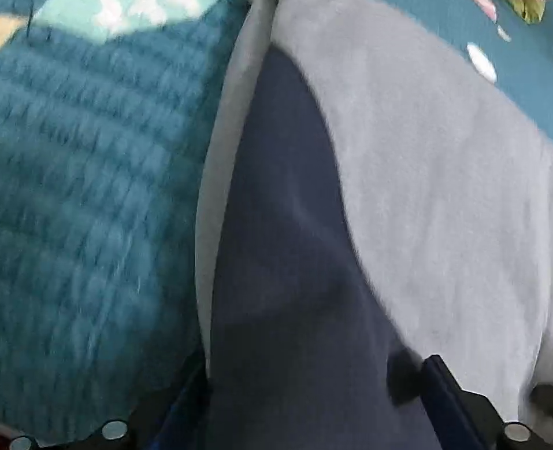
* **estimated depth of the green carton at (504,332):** not found
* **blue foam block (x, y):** not found
